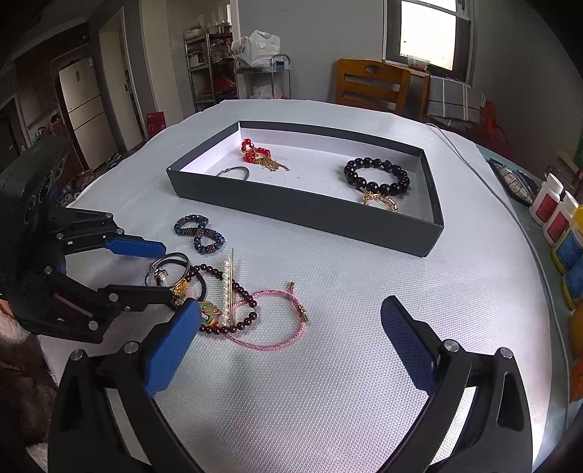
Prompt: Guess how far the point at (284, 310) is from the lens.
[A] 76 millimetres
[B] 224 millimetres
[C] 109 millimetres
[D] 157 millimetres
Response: [D] 157 millimetres

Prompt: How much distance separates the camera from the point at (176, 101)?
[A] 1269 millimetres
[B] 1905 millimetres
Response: [B] 1905 millimetres

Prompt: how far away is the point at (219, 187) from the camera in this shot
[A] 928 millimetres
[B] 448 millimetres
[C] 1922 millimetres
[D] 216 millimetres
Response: [D] 216 millimetres

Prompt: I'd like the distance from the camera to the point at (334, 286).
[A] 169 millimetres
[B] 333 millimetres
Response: [A] 169 millimetres

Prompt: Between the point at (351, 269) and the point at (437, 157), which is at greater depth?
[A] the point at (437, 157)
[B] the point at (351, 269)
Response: [A] the point at (437, 157)

